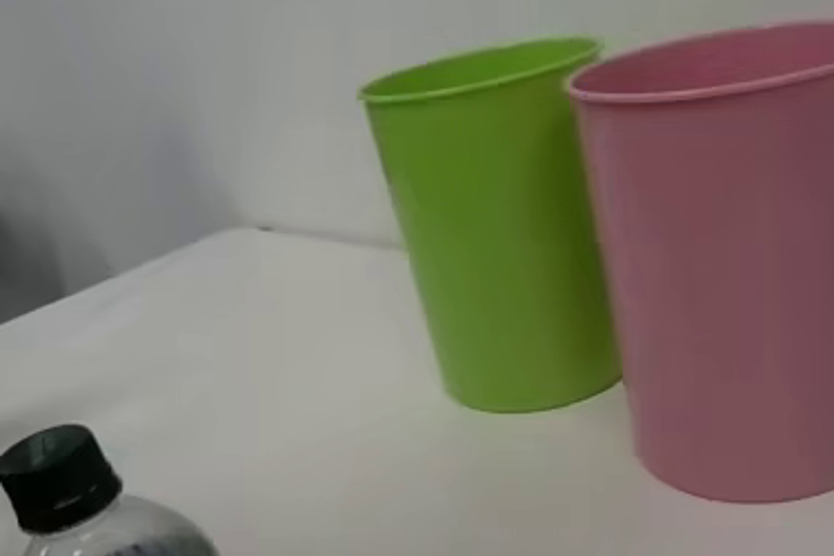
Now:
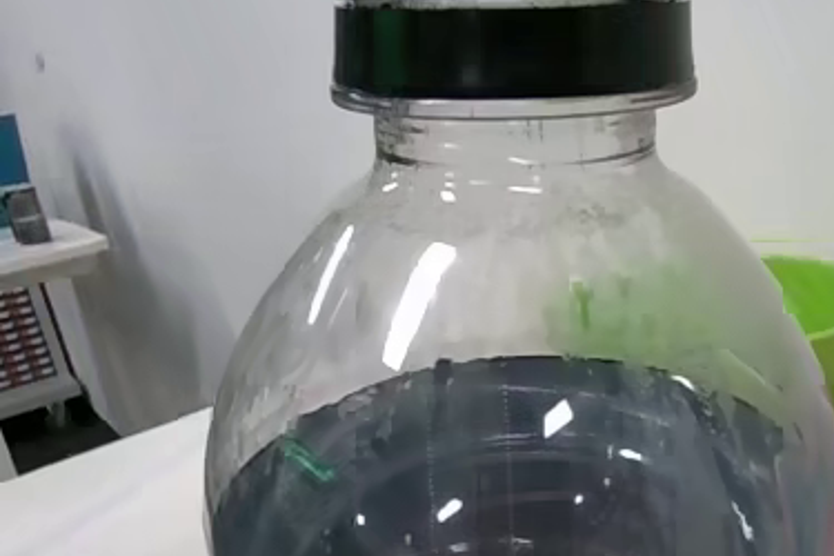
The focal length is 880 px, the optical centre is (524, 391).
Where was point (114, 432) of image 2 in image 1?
out of view
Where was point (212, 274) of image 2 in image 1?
[67, 186]
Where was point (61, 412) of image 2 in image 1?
out of view
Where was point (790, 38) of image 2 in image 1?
out of view
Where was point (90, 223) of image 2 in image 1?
out of view
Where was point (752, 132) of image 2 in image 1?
out of view
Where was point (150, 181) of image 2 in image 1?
out of view
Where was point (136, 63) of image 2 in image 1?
out of view
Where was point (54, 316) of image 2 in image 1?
out of view
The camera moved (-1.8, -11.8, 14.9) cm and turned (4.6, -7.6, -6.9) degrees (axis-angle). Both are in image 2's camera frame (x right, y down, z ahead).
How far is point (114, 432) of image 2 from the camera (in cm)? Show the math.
Match in image 1: out of view, so can't triangulate
Depth by eye ≈ 273.7 cm
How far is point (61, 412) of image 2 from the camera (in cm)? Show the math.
Match in image 1: out of view, so can't triangulate
Depth by eye ≈ 286.6 cm
